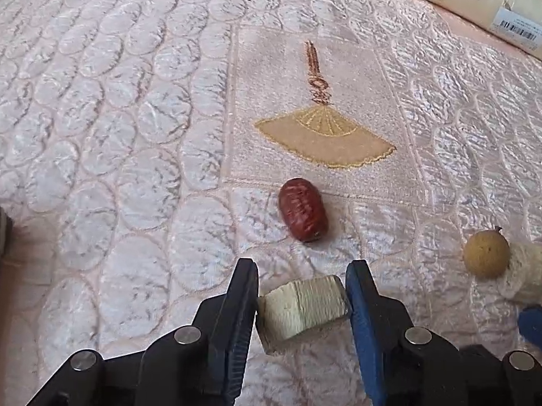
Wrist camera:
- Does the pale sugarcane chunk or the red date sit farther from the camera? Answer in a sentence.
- The red date is more distant.
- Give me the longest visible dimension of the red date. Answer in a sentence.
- It's about 29 mm long.
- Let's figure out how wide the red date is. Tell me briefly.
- Just about 19 mm.
